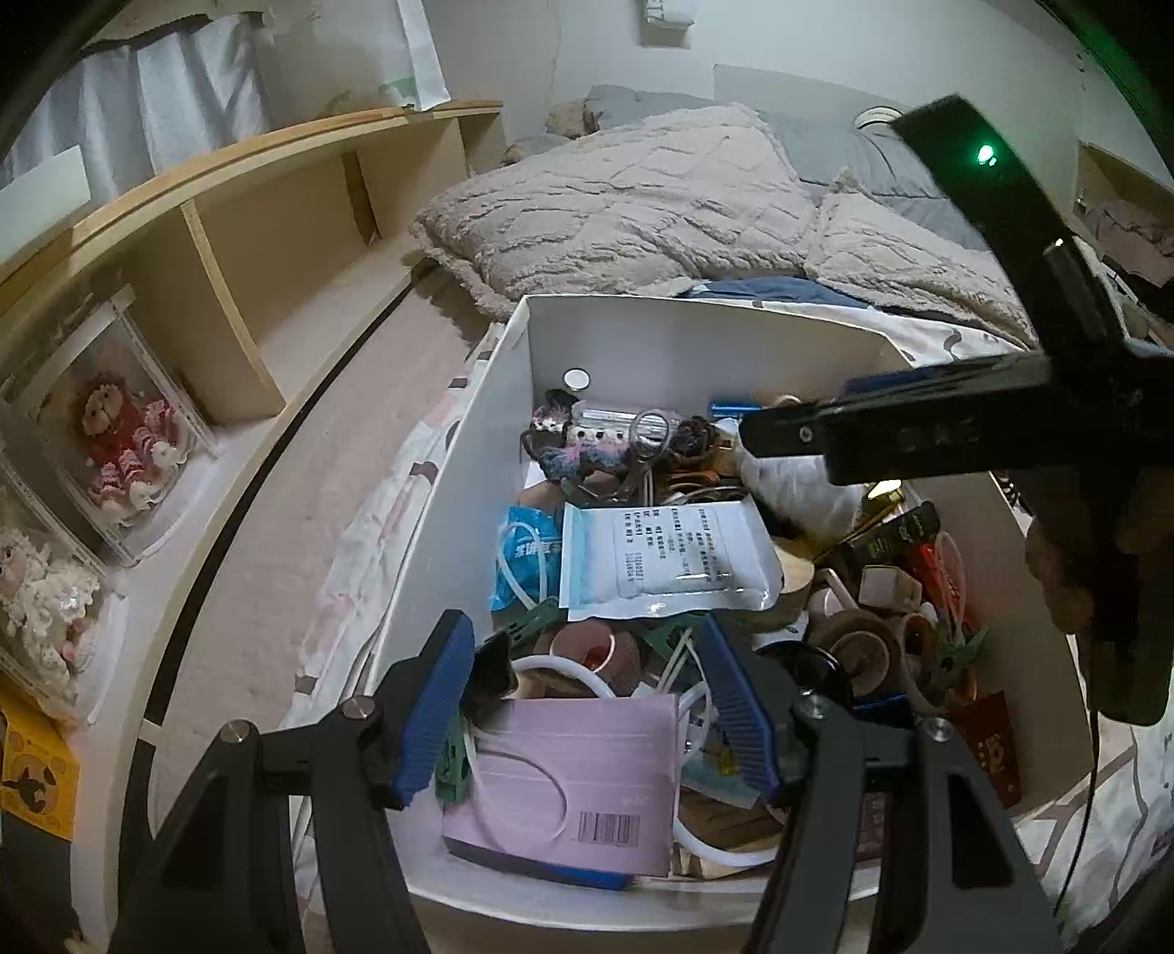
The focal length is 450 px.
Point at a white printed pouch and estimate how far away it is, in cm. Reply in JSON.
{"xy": [664, 553], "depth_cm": 19.5}
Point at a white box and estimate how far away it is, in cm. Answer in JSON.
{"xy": [469, 448], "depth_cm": 18.7}
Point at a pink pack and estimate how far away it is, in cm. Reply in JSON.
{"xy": [565, 786], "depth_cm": 13.4}
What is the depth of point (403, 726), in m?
0.070
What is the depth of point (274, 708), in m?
0.210
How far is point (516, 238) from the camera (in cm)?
43.8
